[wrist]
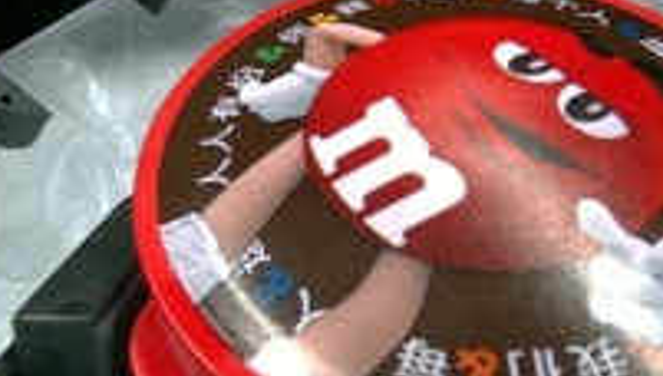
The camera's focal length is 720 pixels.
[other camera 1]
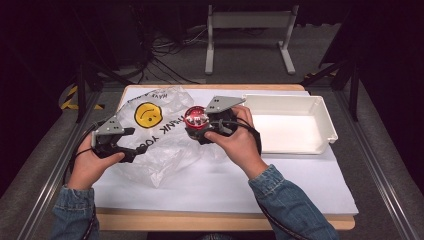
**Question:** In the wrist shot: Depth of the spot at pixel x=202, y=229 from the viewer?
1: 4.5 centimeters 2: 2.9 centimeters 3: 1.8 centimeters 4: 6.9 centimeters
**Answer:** 4

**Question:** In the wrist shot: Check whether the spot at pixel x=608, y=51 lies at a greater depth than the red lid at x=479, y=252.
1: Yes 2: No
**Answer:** 1

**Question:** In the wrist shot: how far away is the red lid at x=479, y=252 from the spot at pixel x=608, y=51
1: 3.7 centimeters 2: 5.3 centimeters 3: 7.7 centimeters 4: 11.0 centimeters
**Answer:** 1

